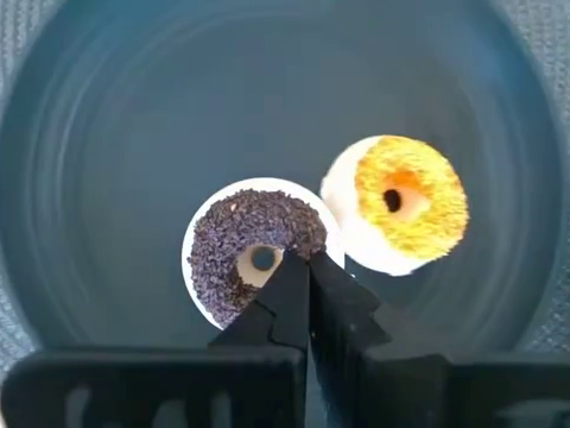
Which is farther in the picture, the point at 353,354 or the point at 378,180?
the point at 378,180

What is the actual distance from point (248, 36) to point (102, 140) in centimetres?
7.0

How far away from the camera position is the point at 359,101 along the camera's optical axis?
0.156 m

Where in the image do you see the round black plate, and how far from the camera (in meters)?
[97,142], 0.141 meters

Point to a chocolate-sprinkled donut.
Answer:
(254, 252)

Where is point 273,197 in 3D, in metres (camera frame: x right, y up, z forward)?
(-0.003, 0.005, 0.111)

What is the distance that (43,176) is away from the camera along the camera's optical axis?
131 millimetres

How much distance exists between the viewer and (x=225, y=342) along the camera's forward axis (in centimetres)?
6.0

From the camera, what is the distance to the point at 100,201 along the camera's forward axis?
0.140 metres

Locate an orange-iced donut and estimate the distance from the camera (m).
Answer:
(405, 205), 0.135 m

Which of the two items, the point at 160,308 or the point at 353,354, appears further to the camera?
the point at 160,308

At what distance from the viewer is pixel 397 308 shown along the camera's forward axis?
149 mm

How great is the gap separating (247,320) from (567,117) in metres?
0.176

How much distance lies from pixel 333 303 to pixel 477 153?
111mm

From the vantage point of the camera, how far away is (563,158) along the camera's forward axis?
14.0 centimetres

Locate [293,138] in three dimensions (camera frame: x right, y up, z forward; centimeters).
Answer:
(0.3, 3.0, 15.3)

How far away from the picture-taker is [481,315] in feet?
0.471

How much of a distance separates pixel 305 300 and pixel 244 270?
0.041 m

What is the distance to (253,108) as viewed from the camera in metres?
0.152

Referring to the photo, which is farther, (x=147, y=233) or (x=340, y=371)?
(x=147, y=233)
